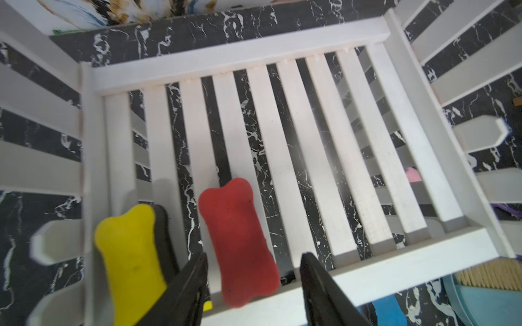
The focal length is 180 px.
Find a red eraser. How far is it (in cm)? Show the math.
Location: (245, 259)
Opposite edges: (214, 250), (263, 234)
Apparent span = √((263 − 214)² + (250 − 234)²) = 52 px
Actual span ≈ 3.1 cm
Distance = focal length × actual span ÷ apparent span = 180 × 3.1 ÷ 52 = 10.7 cm
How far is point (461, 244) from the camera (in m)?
0.131
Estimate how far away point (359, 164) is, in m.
0.151
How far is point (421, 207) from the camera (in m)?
0.154
